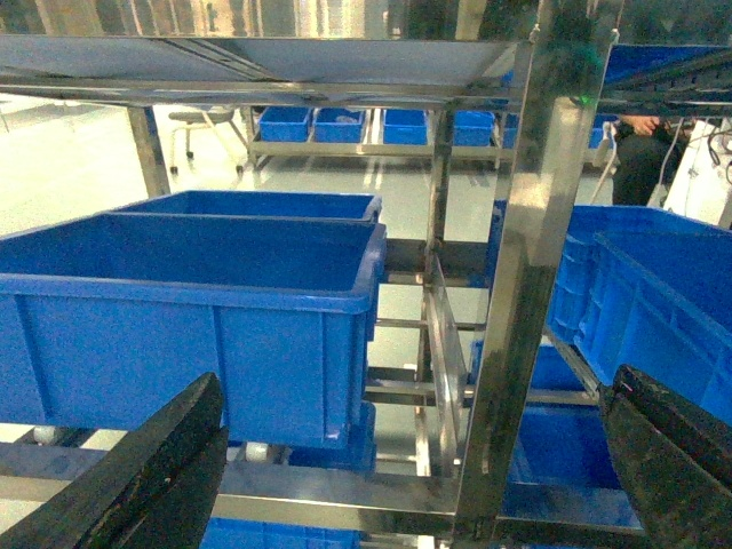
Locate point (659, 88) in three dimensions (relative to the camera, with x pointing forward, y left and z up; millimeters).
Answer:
(507, -312, 219)

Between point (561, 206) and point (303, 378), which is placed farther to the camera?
point (303, 378)

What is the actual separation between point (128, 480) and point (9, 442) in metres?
0.568

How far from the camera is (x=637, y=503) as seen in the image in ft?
0.297

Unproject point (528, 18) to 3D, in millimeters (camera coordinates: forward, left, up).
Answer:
(215, -71, 126)

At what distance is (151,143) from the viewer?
1.012m

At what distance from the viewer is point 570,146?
0.243 meters

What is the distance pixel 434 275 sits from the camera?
1018 mm

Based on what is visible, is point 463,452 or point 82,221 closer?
point 463,452

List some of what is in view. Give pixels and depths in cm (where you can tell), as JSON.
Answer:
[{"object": "blue crate", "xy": [183, 309], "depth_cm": 41.5}, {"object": "steel crossbar tier", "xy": [332, 493]}]

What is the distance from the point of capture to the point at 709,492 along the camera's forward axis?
0.075 metres

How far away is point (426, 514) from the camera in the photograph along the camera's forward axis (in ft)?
1.349

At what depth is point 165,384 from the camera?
45.1 cm

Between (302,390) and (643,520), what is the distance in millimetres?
372

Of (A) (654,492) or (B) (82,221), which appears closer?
(A) (654,492)

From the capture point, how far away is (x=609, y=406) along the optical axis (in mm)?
101

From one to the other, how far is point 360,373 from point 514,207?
0.251 metres

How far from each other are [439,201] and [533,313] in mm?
772
